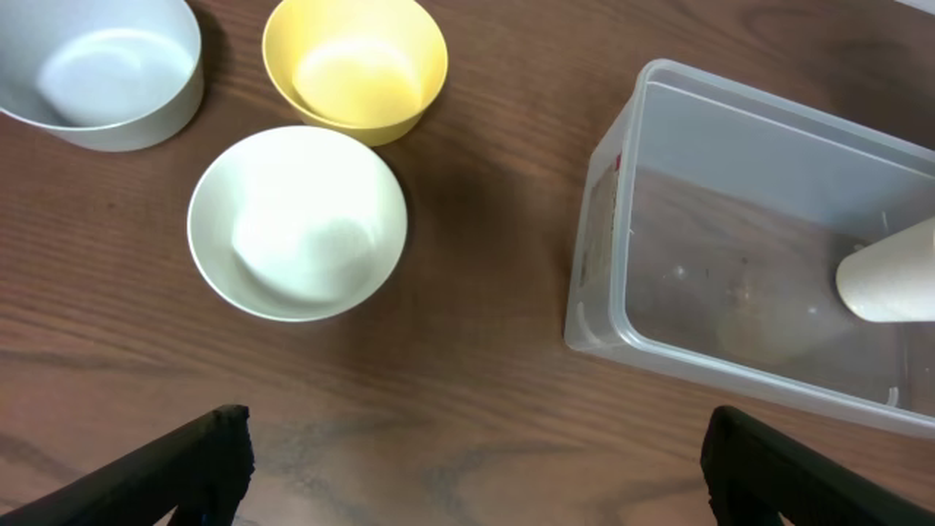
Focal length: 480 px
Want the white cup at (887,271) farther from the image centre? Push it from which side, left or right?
left
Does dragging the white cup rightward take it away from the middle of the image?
yes
